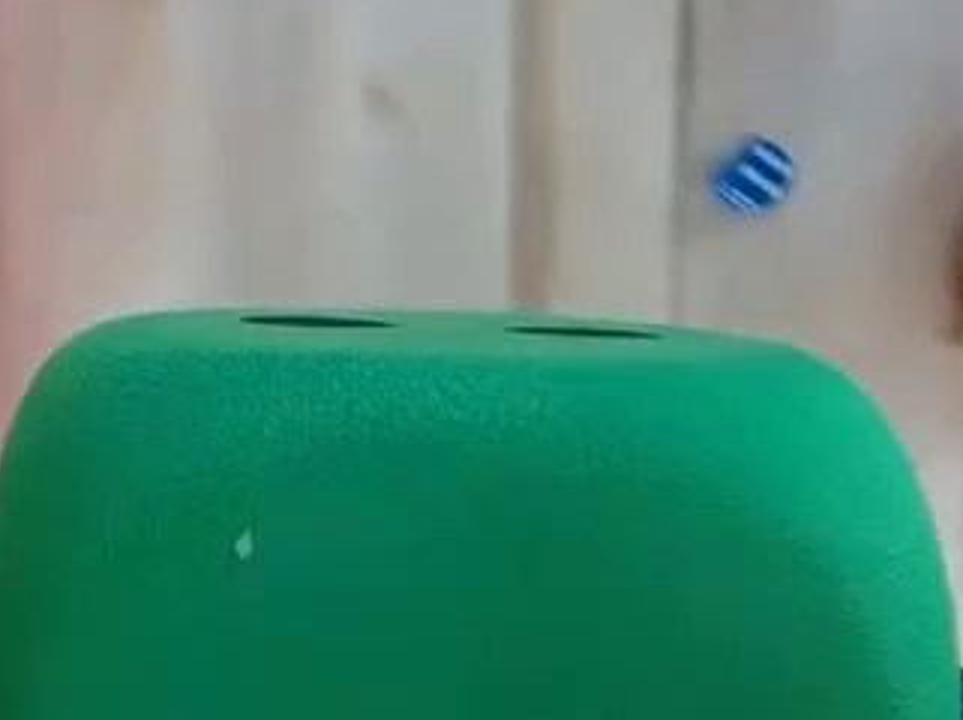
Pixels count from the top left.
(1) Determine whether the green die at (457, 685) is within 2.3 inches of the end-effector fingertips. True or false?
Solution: true
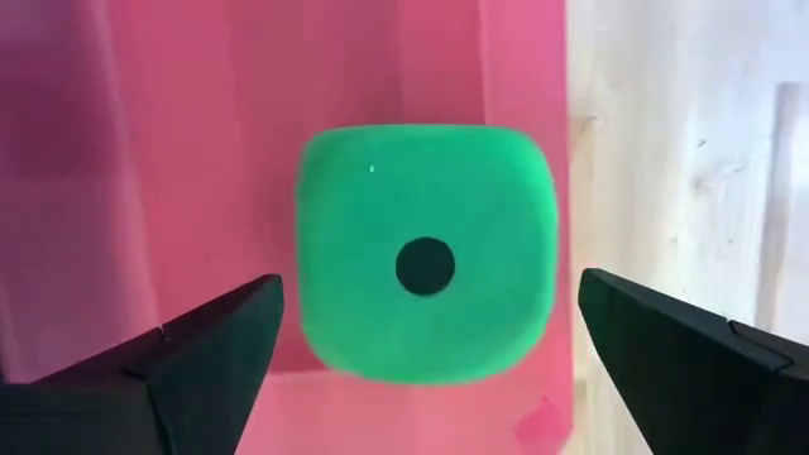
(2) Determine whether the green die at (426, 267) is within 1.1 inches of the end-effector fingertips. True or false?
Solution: true
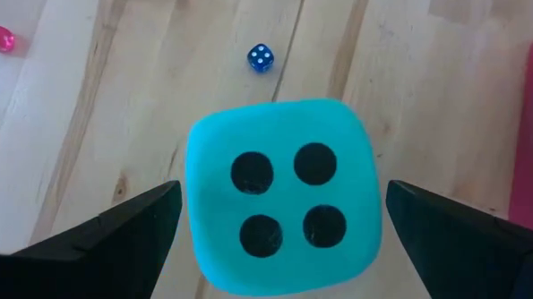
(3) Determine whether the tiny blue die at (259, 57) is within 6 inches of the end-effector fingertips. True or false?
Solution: true
